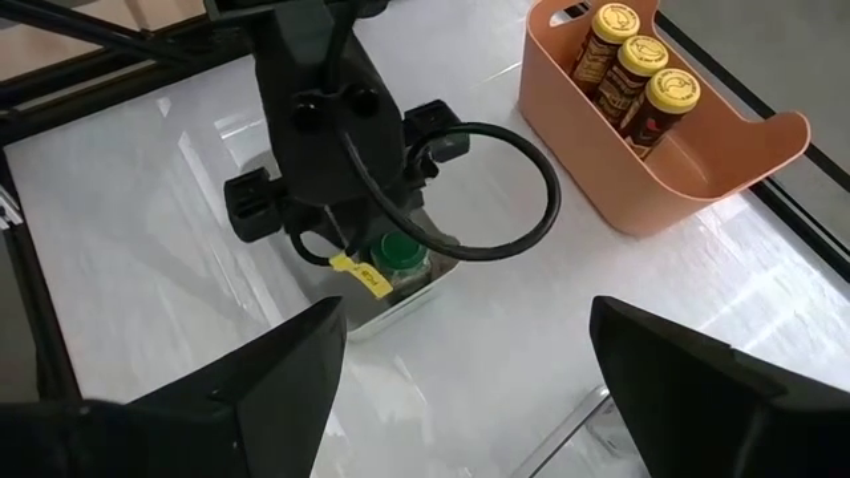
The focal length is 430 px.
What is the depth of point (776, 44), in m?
1.62
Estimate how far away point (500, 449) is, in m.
0.39
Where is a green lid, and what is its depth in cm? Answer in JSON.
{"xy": [400, 252], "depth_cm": 34.5}
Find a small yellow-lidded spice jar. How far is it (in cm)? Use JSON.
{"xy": [668, 100], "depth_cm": 42.9}
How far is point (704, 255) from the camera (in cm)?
48.3
